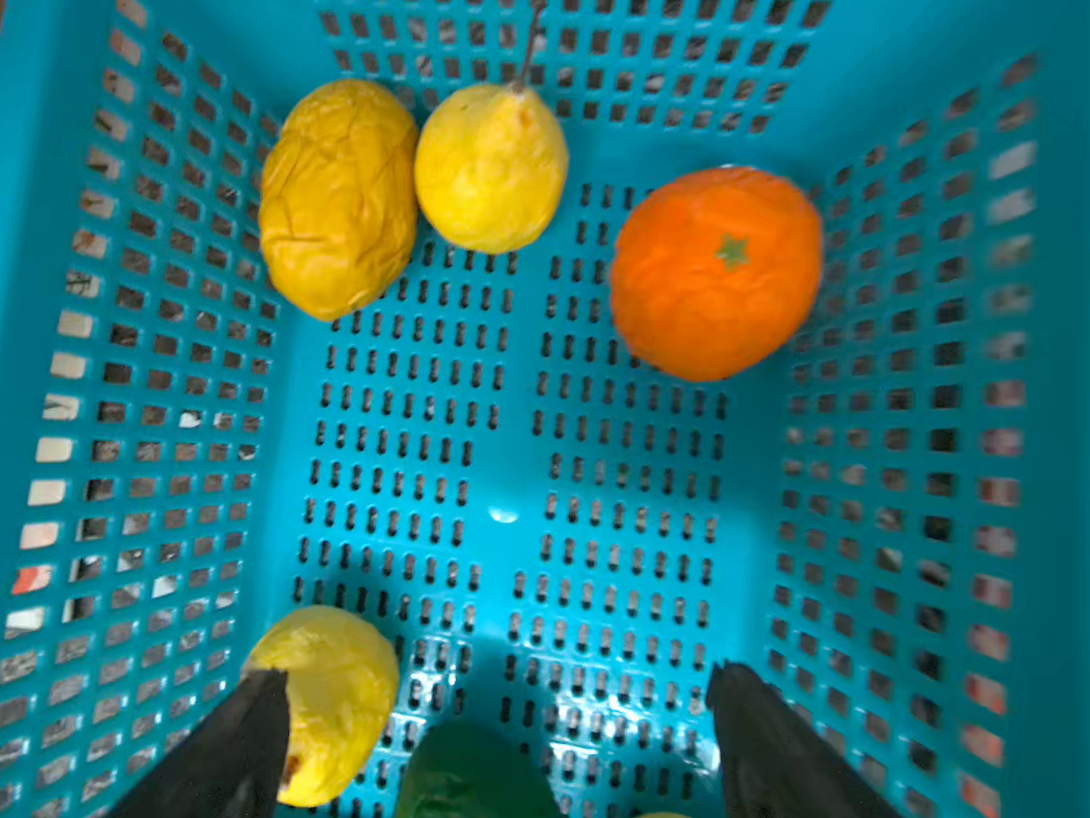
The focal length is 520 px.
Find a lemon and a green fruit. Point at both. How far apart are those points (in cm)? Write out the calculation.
Lemon: pixel (332, 703), depth ≈ 16.3 cm
Green fruit: pixel (475, 798), depth ≈ 15.6 cm
Gap in the image plane ≈ 5.0 cm
Depth gap = 16.3 - 15.6 = 0.7 cm
Straight-line distance = sqrt(gap in the image plane^2 + depth gap^2) = sqrt(5.0^2 + 0.7^2) = 5.0 cm
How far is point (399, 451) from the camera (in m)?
0.218
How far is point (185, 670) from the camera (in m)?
0.189
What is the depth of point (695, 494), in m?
0.205
